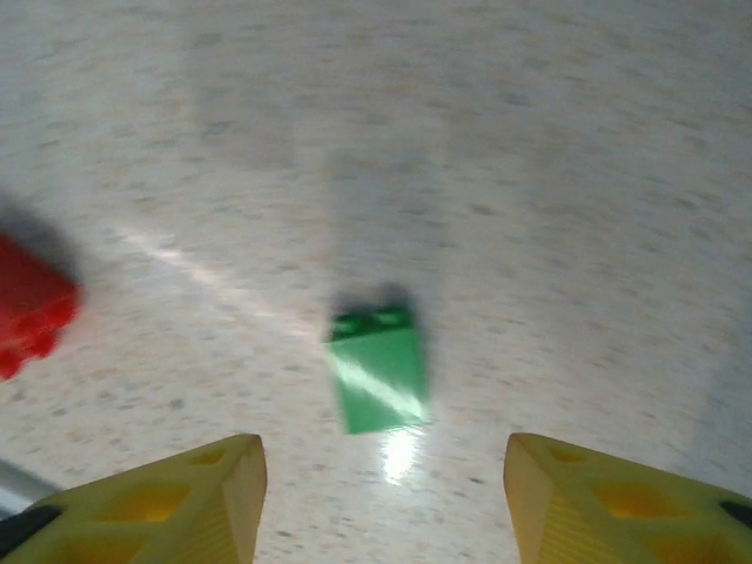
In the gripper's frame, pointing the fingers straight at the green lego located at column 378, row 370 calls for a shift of 0.001 meters to the left and 0.024 meters down.
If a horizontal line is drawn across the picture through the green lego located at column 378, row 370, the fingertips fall below it.
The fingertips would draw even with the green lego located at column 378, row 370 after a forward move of 0.062 meters.
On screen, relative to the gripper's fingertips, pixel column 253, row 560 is lower.
